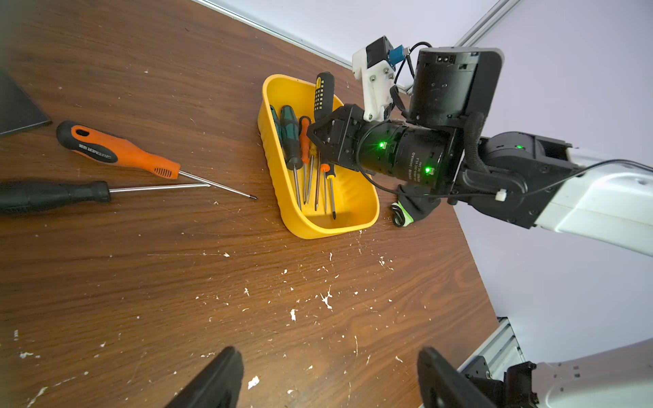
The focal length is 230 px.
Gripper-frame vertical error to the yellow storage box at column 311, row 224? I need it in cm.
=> down by 5.0
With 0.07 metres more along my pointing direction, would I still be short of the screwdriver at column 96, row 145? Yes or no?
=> Yes
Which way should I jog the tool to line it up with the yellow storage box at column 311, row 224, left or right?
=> left
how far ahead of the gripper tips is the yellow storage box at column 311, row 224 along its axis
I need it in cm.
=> 19.9
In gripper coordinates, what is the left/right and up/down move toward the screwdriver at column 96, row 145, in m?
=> left by 0.230, up by 0.048
